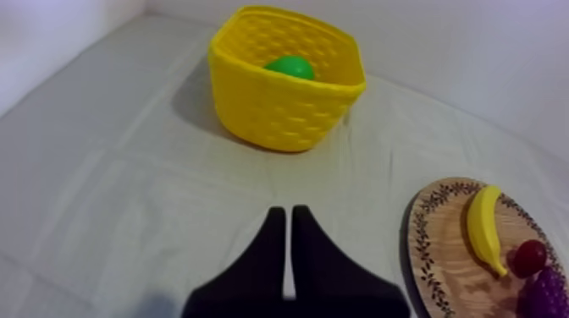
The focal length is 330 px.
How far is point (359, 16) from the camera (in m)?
0.609
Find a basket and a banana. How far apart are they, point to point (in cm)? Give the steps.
Basket: pixel (279, 111), depth ≈ 36.9 cm
Banana: pixel (485, 227), depth ≈ 36.0 cm
Offset across the image ≈ 30.2 cm
Depth offset = 36.9 - 36.0 = 0.9 cm
Total distance = √(offset across the image² + depth offset²) = √(30.2² + 0.9²) = 30.2 cm
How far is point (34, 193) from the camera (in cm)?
28.8
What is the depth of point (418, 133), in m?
0.557
